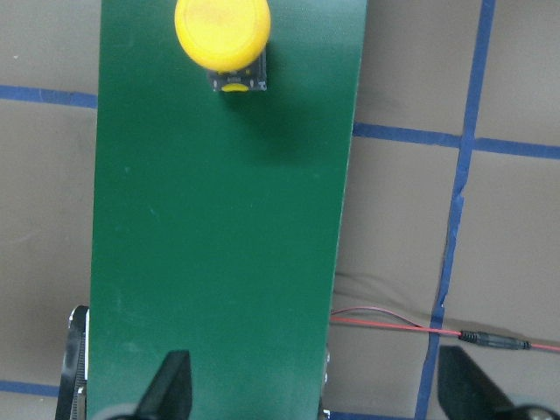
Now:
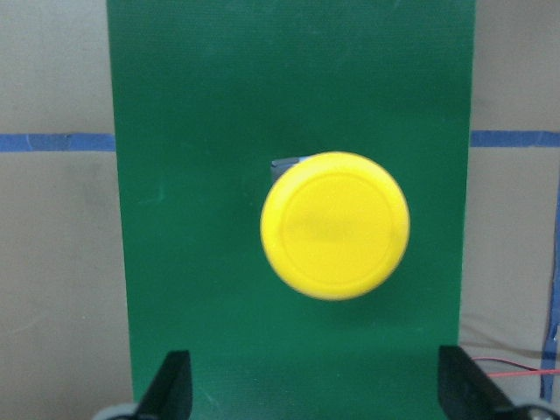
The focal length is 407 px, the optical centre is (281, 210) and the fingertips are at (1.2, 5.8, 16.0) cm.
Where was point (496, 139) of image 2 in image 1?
[405, 136]
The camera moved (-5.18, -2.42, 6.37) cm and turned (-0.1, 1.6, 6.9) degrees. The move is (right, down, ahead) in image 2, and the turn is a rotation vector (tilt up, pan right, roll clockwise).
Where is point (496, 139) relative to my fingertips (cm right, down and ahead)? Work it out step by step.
Match in image 1: (405, 136)
Lens distortion: small
With the camera's turn undone = (405, 136) rotated by (0.1, -1.6, -6.9) degrees = (383, 122)
Parallax in x = 383 - 496 = -113 px
Pixels from centre = 383 - 281 = 102 px
Depth = (focal length * move right - pixels from centre * move ahead) / parallax = (407 * (-5.18) - 102 * 6.37) / (-113) = (-2108.26 - 649.74) / (-113) = -2758 / (-113) = 24.4 cm
Right of the camera = (x - centre x) * depth / focal length = (496 - 281) * 24.4 / 407 = 12.9 cm
Down from the camera = (y - centre y) * depth / focal length = (139 - 210) * 24.4 / 407 = -4.3 cm
From the fingertips = (right, down, depth) - fingertips = (12.9, -4.3, 24.4) - (1.2, 5.8, 16.0) = (11.7, -10.1, 8.4) cm
If I closed now, would that point be between the fingertips? no
